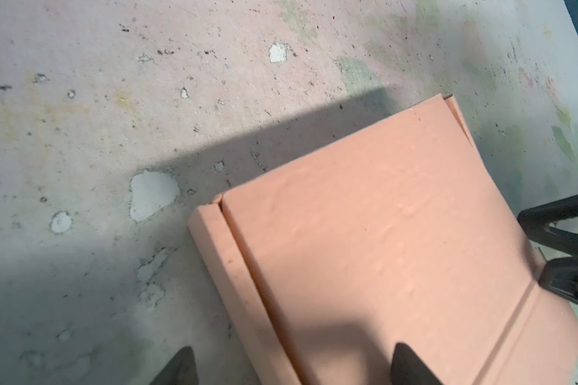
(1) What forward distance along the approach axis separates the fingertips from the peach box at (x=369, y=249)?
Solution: roughly 30 mm
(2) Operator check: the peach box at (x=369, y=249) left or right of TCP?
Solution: right
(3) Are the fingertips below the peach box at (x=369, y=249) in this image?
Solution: yes
